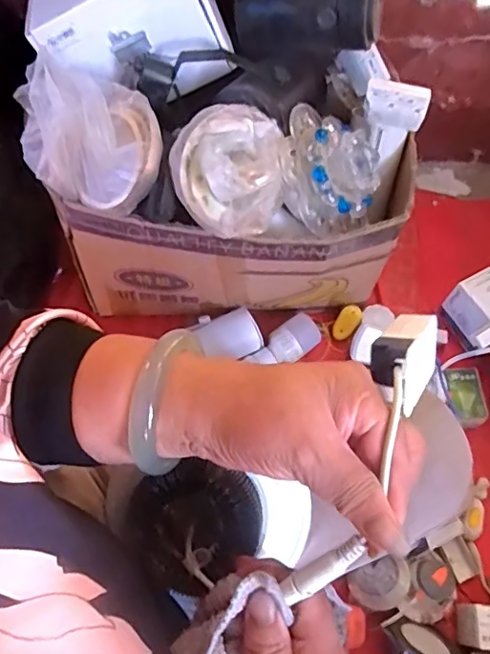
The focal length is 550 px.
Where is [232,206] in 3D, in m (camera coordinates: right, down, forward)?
(-0.014, -0.134, 0.625)

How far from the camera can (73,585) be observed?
0.219m

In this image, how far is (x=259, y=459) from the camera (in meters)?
0.236

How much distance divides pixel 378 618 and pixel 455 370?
370mm

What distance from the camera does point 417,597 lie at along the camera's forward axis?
723 mm

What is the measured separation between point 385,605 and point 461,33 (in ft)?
2.592

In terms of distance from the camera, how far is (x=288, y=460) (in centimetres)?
23.1

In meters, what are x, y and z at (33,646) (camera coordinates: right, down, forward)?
(-0.077, 0.117, 0.199)

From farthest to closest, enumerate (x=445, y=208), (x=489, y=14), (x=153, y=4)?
(x=445, y=208)
(x=489, y=14)
(x=153, y=4)

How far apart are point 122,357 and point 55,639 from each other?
12.4cm

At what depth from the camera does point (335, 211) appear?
673mm

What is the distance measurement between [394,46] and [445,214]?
31.7 centimetres

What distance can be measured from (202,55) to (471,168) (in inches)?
24.94

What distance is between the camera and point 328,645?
0.815 feet

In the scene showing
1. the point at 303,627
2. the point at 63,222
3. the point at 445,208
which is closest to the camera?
the point at 303,627

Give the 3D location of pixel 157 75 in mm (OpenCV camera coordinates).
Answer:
(-96, -274, 616)

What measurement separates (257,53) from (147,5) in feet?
0.463

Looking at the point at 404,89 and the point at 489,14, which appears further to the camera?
the point at 489,14

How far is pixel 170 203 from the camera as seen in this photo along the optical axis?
61.7cm

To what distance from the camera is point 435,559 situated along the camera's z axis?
0.727 meters

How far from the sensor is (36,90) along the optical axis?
55.1 cm

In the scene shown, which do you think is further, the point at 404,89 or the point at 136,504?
the point at 404,89

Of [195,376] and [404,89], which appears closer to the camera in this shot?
[195,376]
